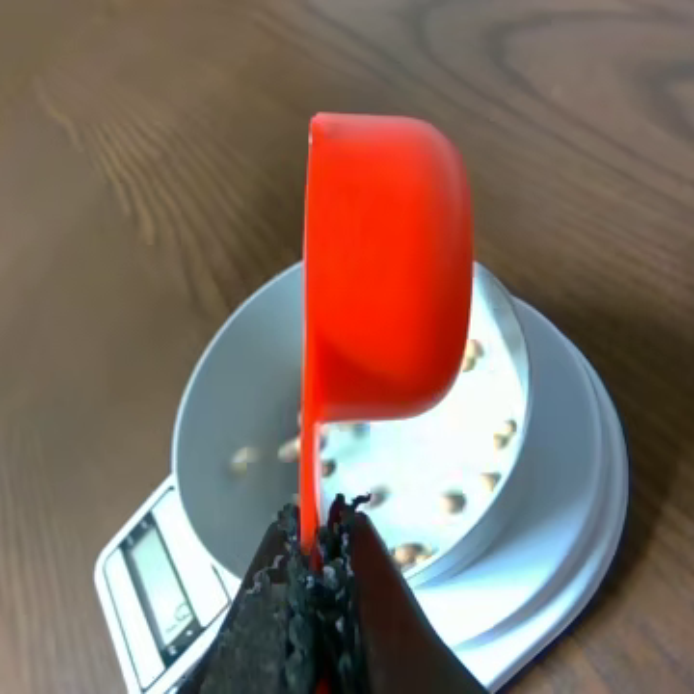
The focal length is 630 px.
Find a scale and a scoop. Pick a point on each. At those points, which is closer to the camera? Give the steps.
Scale: at (511, 594), depth ≈ 18.1 cm
Scoop: at (388, 195), depth ≈ 10.7 cm
Depths: 10.7 < 18.1
Closer: scoop
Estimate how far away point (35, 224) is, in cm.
57.6
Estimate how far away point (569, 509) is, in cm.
18.4
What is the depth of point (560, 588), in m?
0.185
